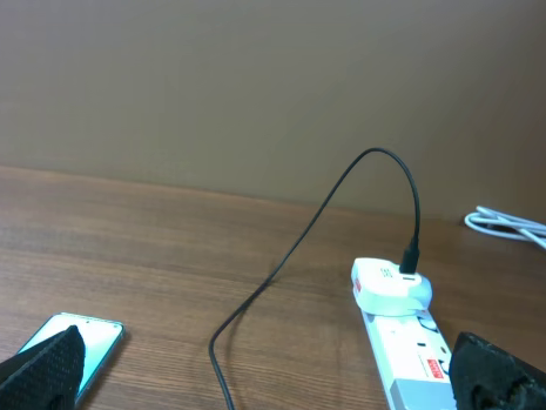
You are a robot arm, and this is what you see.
- side offset the phone near (102, 333) (centimeters; count right as positive): -14.2
